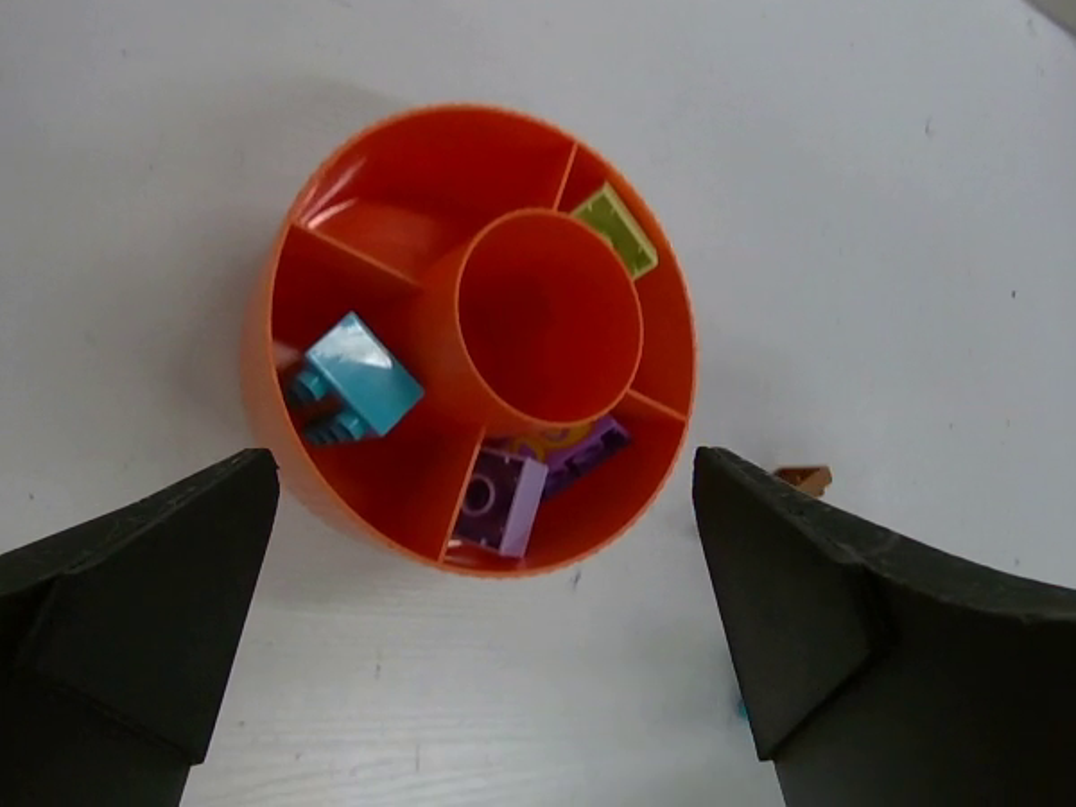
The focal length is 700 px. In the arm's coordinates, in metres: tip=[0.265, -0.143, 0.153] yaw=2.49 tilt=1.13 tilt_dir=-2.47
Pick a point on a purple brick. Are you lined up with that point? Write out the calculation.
Purple brick: pixel (506, 494)
Where the gripper would land, going straight down: (346, 483)
Gap right in the picture ≈ 0.039 m
Gap up in the picture ≈ -0.004 m
Picture right, in the arm's axes = (cos(yaw), sin(yaw)) = (cos(2.49), sin(2.49)) = (-0.795, 0.606)
Picture up, in the arm's axes = (-sin(yaw), cos(yaw)) = (-0.606, -0.795)
Move = gap right × picture right + gap up × picture up = 0.039 × (-0.795, 0.606) + (-0.004) × (-0.606, -0.795) = (-0.029, 0.027) m
New position = tip + move = (0.265, -0.143) + (-0.029, 0.027) = (0.236, -0.116) m
Distance to move = √((-0.029)² + 0.027²) = 0.040 m
Lined up (within 0.02 m)? 0.040 ≥ 0.02, so no
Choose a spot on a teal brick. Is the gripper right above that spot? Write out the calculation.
Teal brick: pixel (361, 375)
Where the gripper would land, going straight down: (346, 483)
Gap right in the picture ≈ -0.011 m, ignoring height (the point only appears right of the landing spot because of the viewpoint)
Gap up in the picture ≈ 0.028 m
Picture right, in the arm's axes = (cos(yaw), sin(yaw)) = (cos(2.49), sin(2.49)) = (-0.795, 0.606)
Picture up, in the arm's axes = (-sin(yaw), cos(yaw)) = (-0.606, -0.795)
Move = gap right × picture right + gap up × picture up = -0.011 × (-0.795, 0.606) + 0.028 × (-0.606, -0.795) = (-0.008, -0.029) m
New position = tip + move = (0.265, -0.143) + (-0.008, -0.029) = (0.257, -0.172) m
Distance to move = √((-0.008)² + (-0.029)²) = 0.030 m
Lined up (within 0.02 m)? 0.030 ≥ 0.02, so no
